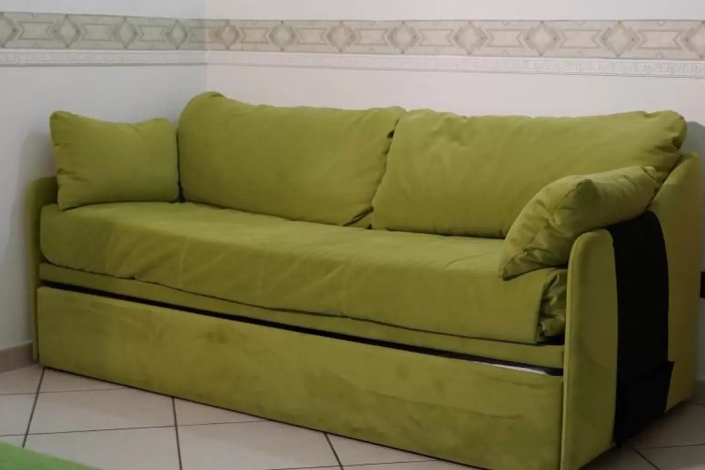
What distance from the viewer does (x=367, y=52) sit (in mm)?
4004

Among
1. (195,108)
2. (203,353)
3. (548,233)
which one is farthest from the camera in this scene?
(195,108)

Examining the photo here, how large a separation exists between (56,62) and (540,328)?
1995mm

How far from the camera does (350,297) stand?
3055mm

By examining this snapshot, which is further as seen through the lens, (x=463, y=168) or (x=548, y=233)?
(x=463, y=168)

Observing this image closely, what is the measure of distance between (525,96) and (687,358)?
3.22 ft

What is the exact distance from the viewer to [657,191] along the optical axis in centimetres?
309

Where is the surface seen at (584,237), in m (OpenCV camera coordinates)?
(0.55, 0.01, 2.66)

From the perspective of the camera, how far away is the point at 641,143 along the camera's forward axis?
124 inches

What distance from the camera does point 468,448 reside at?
2.89 meters

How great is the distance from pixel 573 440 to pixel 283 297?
3.00ft

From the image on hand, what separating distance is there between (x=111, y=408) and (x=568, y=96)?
1697mm

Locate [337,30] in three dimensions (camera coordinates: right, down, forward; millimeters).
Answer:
(-53, -725, 4067)

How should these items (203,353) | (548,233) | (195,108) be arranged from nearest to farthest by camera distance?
(548,233)
(203,353)
(195,108)

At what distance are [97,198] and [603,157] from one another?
1.65 metres

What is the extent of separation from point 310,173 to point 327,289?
762 millimetres

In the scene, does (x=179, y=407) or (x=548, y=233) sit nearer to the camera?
(x=548, y=233)

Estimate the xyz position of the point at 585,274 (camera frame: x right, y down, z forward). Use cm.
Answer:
(55, 9, 267)

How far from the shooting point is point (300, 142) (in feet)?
12.6

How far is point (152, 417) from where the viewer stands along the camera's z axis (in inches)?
131

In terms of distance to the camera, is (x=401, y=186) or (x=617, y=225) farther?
(x=401, y=186)

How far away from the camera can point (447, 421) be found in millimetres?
2915

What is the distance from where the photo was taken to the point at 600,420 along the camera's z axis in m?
2.81
